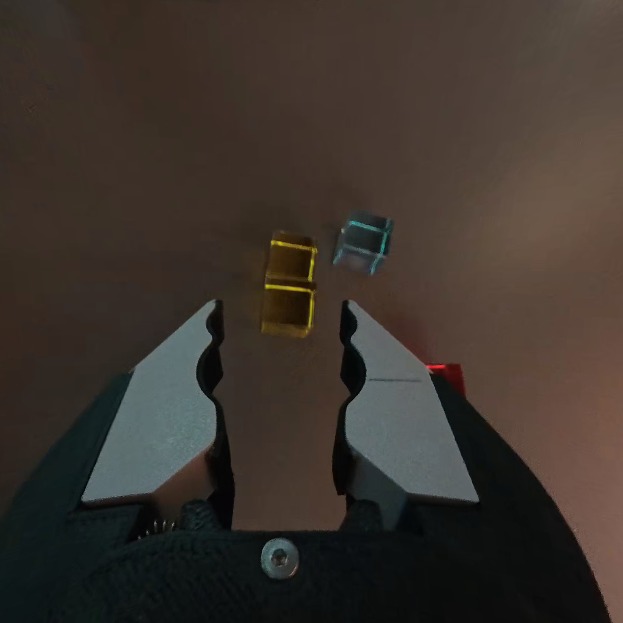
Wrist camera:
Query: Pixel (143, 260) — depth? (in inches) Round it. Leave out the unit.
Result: 7
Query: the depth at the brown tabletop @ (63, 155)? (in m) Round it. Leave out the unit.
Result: 0.19
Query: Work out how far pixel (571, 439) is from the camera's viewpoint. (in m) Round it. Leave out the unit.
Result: 0.19
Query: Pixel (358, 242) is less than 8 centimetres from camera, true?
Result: No.
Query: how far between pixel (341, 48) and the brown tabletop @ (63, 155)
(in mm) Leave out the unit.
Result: 203
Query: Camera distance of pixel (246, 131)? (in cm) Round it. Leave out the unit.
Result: 22
